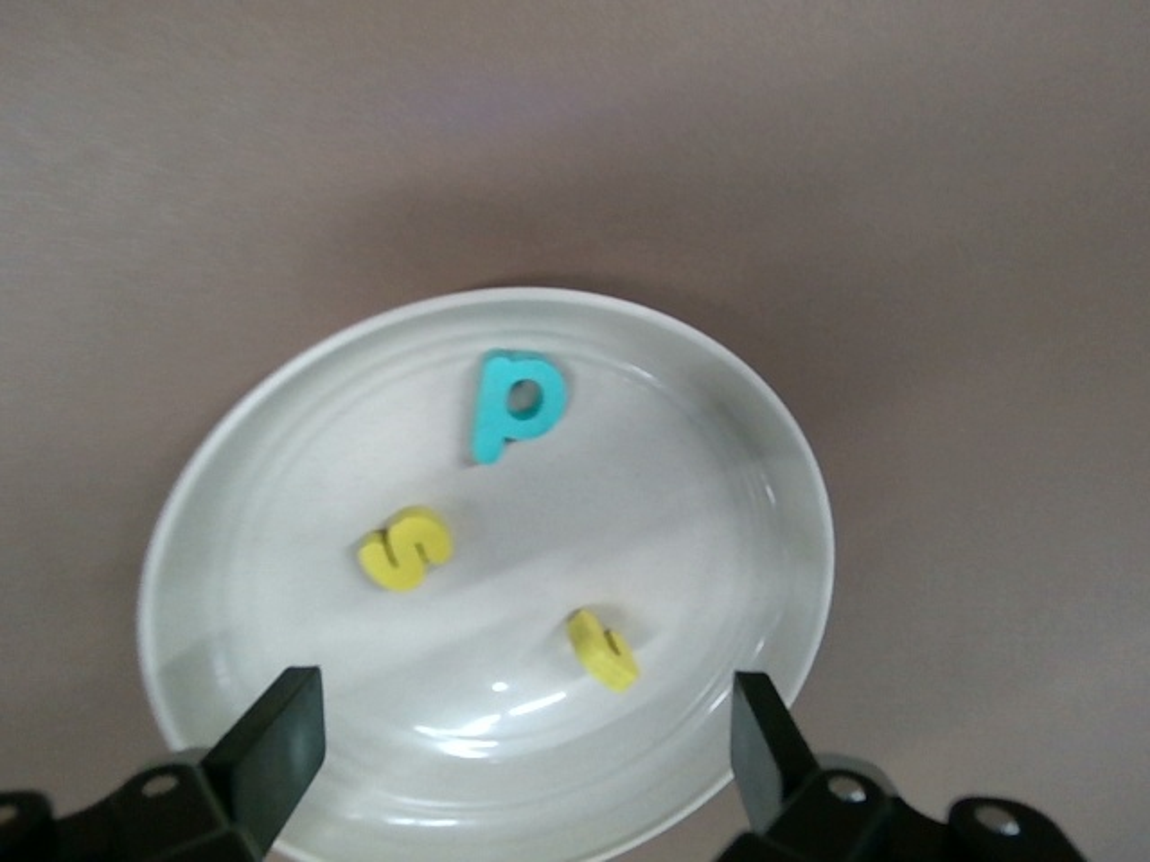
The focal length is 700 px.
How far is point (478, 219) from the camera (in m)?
0.189
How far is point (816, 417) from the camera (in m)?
0.233
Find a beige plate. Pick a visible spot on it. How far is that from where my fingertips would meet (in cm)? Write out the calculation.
Where the fingertips would meet: pixel (533, 686), depth ≈ 16.4 cm
Beige plate: pixel (272, 487), depth ≈ 19.0 cm
Forward = object depth - fingertip depth = 19.0 - 16.4 = 2.6 cm
Right of the fingertips ≈ -7.3 cm
Down from the fingertips ≈ -4.5 cm
Distance = √(forward² + right² + down²) = √(2.6² + (-7.3)² + (-4.5)²) = 9.0 cm
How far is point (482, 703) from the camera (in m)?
0.232
